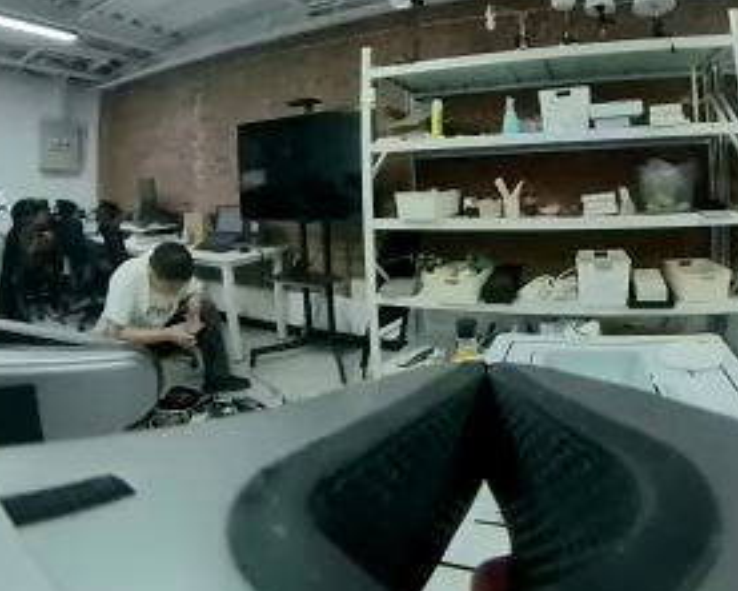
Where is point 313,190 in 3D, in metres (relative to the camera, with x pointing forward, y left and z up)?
(2.705, 0.392, 0.687)

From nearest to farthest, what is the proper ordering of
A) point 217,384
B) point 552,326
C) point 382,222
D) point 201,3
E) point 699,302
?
point 699,302
point 552,326
point 382,222
point 217,384
point 201,3

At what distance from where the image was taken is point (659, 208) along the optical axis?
151.4cm

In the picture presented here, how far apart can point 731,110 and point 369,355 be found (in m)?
2.603

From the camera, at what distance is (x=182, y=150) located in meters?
4.154

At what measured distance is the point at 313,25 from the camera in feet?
9.167

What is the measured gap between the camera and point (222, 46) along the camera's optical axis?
3.335 meters

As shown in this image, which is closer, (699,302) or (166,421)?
(699,302)

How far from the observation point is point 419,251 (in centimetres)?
277.0

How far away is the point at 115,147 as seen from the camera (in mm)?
4960

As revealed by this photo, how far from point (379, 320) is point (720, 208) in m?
2.084

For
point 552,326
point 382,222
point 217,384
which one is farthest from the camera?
point 217,384

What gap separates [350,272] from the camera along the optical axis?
3142 mm

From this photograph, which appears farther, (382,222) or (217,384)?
(217,384)

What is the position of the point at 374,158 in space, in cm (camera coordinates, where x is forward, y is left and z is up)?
(236.9, -1.0, 81.8)

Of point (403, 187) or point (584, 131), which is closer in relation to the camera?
point (584, 131)

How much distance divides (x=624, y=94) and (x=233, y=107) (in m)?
3.394

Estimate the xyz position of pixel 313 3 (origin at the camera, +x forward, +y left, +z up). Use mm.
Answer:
(2728, 578, 2255)

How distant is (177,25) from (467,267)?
152.04 inches

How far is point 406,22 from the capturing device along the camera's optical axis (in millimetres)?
2479

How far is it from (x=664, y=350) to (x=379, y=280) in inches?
70.02

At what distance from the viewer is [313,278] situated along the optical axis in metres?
2.815

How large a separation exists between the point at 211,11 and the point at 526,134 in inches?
130.68
